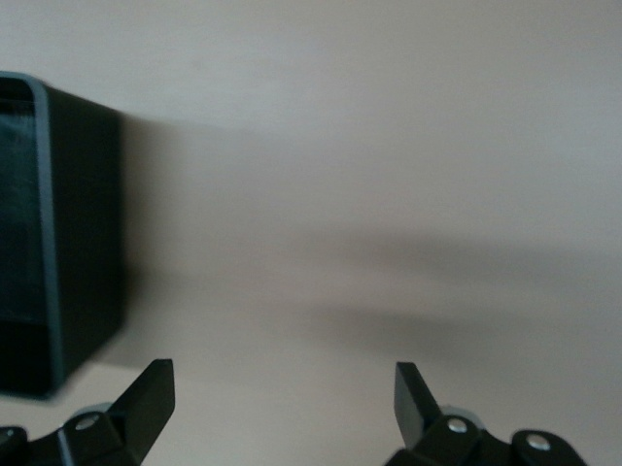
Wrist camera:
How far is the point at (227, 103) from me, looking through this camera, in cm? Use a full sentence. The range from the camera to the point at (227, 103) is 33.9 centimetres.
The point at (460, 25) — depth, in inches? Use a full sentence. The estimated depth of the point at (460, 25) from the camera is 12.2 inches.
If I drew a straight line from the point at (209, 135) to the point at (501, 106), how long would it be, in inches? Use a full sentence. The segment joining the point at (209, 135) and the point at (501, 106) has a length of 10.1 inches.
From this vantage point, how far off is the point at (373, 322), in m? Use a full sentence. The z-distance from the camera to the point at (373, 322) is 0.362 metres.
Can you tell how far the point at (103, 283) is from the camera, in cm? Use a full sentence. The depth of the point at (103, 283) is 34.0 centimetres.
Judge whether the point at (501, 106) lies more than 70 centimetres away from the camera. No
